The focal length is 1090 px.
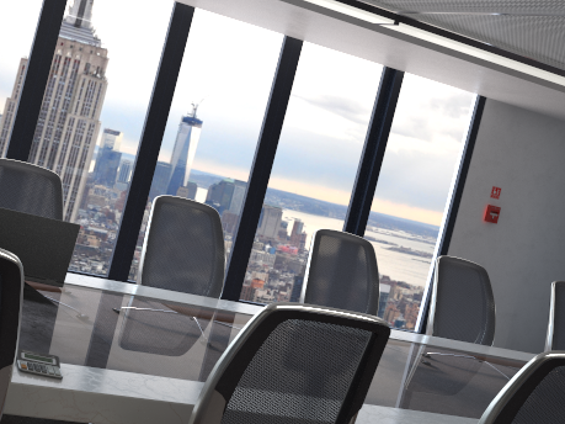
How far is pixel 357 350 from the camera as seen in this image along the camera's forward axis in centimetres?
299

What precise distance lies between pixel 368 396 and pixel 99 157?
5542 mm

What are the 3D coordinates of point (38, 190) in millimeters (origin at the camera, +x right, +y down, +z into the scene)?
(-1177, -101, 5203)

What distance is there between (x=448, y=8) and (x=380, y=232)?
19.5ft

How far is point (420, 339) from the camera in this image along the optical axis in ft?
19.2

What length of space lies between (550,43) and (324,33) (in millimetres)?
3759

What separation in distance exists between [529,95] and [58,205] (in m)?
5.72

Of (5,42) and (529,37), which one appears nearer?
(529,37)

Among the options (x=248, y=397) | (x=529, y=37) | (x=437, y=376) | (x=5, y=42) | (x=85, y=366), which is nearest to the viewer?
(x=248, y=397)

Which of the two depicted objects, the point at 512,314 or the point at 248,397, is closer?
the point at 248,397

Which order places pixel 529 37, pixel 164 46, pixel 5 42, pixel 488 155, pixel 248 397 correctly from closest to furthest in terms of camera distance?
pixel 248 397
pixel 529 37
pixel 5 42
pixel 164 46
pixel 488 155

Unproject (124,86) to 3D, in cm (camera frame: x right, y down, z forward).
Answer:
(-133, -105, 912)

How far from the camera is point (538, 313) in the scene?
11.9 meters

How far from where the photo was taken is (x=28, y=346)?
3.32 m

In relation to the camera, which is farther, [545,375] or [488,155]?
[488,155]

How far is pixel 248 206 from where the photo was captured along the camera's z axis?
9.94 m

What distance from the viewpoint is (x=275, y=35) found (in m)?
9.79

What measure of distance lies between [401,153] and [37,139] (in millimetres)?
3671

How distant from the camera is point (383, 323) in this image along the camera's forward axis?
288 cm

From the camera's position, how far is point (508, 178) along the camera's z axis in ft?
37.4

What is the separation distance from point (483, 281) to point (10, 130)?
4034 mm

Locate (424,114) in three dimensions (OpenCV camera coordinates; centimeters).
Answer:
(136, -95, 1075)

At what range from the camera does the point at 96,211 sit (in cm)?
919
